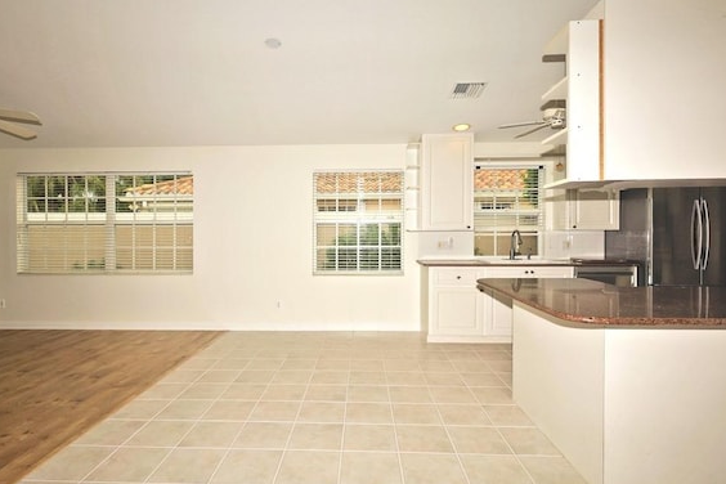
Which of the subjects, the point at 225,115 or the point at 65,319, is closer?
the point at 225,115

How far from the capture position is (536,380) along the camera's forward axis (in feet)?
7.75

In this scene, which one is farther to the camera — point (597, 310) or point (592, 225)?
point (592, 225)

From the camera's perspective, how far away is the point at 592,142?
1.94m

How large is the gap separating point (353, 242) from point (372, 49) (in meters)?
2.78

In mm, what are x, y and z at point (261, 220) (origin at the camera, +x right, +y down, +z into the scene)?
(-1355, -277, 5061)

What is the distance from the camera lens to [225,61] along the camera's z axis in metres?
2.85

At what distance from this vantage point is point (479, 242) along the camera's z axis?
5.13 meters

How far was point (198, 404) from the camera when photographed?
2.60 metres

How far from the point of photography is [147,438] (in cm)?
213

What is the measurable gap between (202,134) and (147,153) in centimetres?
109

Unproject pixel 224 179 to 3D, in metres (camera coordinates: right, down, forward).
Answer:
(-1.85, -0.83, 5.06)

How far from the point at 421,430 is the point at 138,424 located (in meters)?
1.76

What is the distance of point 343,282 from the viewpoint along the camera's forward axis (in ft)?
16.7

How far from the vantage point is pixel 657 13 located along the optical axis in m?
1.90

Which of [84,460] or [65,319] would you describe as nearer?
[84,460]

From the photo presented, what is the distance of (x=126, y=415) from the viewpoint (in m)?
2.43

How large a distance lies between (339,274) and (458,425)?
116 inches

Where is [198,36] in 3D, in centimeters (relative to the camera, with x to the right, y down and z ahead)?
(-108, -134, 251)

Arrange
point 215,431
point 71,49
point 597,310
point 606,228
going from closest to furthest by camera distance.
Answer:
point 597,310
point 215,431
point 71,49
point 606,228

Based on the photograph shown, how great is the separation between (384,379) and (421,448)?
1.12m

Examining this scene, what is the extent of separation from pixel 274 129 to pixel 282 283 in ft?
6.44

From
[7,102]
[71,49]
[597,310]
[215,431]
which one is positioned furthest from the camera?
[7,102]
